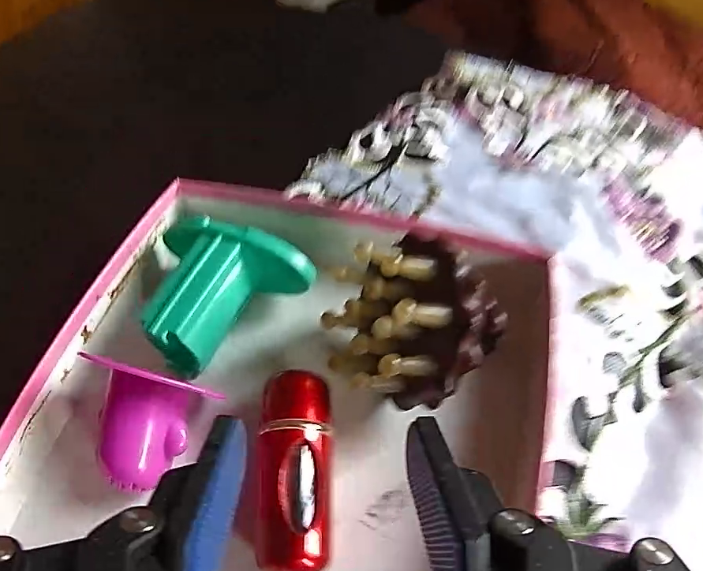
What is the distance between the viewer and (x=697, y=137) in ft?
0.994

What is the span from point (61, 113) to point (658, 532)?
499 mm

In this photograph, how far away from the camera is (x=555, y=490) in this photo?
0.529 ft

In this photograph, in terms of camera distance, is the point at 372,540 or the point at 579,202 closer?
the point at 372,540

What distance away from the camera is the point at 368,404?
18.3 centimetres

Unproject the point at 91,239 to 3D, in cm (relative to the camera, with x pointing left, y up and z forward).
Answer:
(14.8, 2.7, 24.9)

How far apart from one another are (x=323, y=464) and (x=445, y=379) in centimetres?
4.8

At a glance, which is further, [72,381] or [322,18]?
[322,18]

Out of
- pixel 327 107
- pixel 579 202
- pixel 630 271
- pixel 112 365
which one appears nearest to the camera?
pixel 112 365

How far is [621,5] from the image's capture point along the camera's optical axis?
1.783ft

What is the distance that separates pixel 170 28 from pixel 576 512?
0.552 meters

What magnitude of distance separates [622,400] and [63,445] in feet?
0.790

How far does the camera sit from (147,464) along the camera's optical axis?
14.3cm

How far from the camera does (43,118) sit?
351 mm

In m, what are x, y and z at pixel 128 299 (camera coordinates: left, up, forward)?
(0.104, -0.006, 0.210)

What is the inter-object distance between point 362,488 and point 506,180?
19.0cm

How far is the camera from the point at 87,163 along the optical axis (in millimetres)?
297

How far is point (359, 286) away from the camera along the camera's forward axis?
8.60 inches

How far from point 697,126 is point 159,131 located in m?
0.528

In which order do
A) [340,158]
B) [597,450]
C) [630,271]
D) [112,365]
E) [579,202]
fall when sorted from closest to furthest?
[112,365] → [597,450] → [630,271] → [579,202] → [340,158]

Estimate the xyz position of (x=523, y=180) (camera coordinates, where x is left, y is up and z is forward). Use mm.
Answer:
(-101, 62, 268)

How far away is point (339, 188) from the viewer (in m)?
0.267

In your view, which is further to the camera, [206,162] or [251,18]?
[251,18]
